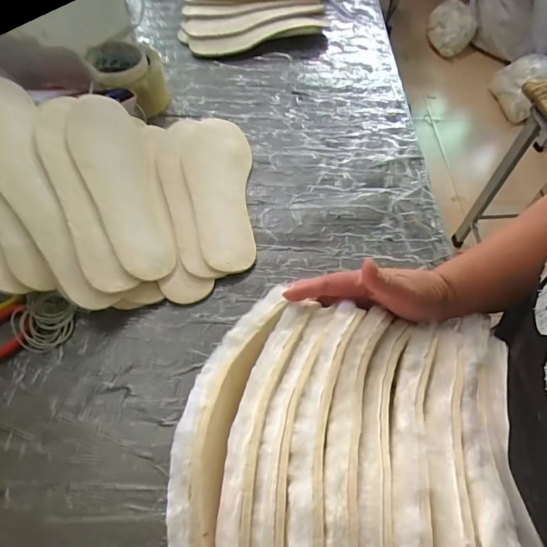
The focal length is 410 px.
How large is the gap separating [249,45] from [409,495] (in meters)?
0.70

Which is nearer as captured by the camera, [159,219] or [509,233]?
[509,233]

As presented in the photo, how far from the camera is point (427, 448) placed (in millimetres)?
297

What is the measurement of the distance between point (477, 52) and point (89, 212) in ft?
7.37

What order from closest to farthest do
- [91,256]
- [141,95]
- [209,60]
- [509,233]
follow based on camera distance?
[509,233] < [91,256] < [141,95] < [209,60]

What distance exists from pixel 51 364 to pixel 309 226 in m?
0.33

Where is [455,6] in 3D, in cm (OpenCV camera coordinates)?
(90.2, -132.6, 203.0)

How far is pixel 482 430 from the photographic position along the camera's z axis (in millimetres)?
308

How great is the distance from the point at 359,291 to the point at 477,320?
0.11 m

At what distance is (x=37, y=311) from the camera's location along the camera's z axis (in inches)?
16.94

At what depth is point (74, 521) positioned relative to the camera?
34.4 cm

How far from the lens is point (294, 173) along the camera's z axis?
56.6 centimetres

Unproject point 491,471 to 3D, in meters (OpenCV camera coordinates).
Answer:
(0.151, 0.137, 0.283)

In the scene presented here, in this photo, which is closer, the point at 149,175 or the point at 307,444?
the point at 307,444

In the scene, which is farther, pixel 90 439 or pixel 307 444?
pixel 90 439

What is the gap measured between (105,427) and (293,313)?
0.21m

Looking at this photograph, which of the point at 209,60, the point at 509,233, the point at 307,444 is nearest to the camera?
the point at 307,444

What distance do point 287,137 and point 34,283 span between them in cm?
38.8

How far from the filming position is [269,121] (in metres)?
0.62

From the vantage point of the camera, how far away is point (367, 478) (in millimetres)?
283

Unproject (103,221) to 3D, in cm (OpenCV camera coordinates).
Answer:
(-18.6, -5.7, 44.8)

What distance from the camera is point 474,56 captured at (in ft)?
6.67

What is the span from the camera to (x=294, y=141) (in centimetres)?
60.0
